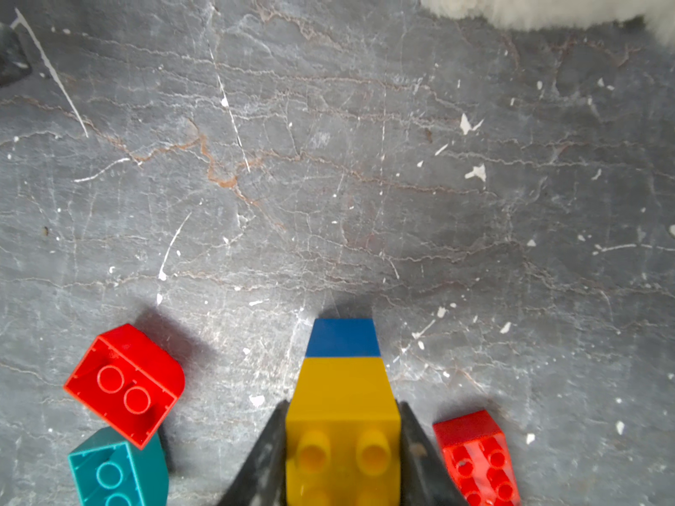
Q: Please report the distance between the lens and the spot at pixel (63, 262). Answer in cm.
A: Maybe 16.1 centimetres.
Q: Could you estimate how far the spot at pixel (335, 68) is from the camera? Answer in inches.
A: I'd estimate 5.8 inches.
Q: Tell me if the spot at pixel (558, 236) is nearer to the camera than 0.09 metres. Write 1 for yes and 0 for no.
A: 0
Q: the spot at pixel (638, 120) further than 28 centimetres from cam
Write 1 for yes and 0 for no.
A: 0
